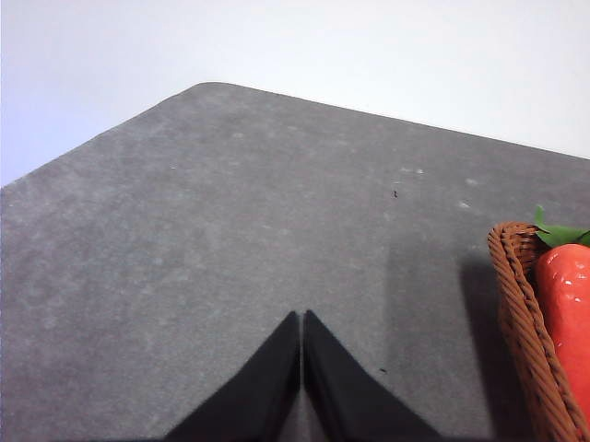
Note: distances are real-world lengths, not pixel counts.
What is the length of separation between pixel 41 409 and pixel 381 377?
0.620ft

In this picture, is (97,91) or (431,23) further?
(97,91)

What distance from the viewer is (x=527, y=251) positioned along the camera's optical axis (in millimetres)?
315

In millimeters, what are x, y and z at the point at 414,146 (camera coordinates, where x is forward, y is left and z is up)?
(629, -161, 111)

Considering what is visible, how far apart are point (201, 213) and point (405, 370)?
22.6 cm

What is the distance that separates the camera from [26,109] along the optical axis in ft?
2.716

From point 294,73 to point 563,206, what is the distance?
461 millimetres

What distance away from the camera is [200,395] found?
0.773 ft

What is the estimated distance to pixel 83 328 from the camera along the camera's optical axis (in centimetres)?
26.1

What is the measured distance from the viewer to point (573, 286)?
27.2 cm

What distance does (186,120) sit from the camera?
1.909 ft

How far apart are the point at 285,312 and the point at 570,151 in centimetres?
63.8

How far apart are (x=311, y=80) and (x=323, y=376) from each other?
694 millimetres

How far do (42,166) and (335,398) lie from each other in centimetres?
43.8

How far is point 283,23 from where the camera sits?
2.257 ft

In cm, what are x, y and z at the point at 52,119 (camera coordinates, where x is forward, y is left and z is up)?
(83.2, 50.3, 20.0)

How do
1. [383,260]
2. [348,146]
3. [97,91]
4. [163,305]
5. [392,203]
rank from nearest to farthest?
[163,305]
[383,260]
[392,203]
[348,146]
[97,91]

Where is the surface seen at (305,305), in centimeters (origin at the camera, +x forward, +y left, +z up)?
(30.8, 0.1, -6.3)

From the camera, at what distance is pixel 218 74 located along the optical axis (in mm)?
747

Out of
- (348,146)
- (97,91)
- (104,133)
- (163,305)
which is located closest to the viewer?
(163,305)

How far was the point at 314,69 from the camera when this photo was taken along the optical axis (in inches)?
28.14

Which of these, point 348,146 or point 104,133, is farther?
point 348,146

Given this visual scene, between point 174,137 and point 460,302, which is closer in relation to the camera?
point 460,302
